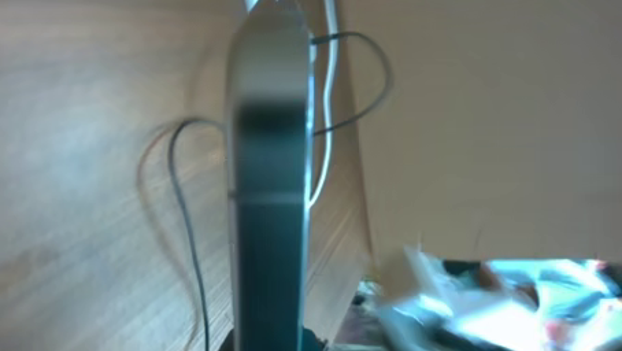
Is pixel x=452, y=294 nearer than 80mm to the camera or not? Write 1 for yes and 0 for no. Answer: 0
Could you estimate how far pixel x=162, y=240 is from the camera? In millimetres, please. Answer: It's about 370mm away.
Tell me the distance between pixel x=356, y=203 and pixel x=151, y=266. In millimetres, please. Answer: roughly 628mm
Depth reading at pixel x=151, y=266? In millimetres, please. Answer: The depth is 355mm.
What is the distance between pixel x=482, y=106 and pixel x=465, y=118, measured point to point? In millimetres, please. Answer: Looks like 38mm.
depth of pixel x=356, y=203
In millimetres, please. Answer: Its depth is about 941mm.
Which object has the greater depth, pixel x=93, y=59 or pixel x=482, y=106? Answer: The more distant is pixel x=482, y=106.
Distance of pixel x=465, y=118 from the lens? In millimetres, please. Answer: About 896mm.
